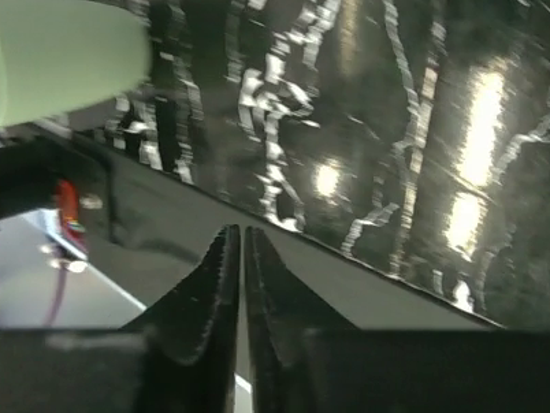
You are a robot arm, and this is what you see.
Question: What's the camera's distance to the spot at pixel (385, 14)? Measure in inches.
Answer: It's roughly 9.0 in from the lens.

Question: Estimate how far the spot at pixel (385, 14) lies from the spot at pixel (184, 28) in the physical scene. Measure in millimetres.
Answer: Estimated: 140 mm.

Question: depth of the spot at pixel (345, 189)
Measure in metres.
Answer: Estimated at 0.271 m.

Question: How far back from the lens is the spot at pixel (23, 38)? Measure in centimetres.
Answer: Roughly 27.5 cm.

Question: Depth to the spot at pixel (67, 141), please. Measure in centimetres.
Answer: Its depth is about 45.7 cm.

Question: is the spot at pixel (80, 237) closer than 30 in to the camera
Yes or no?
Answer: yes

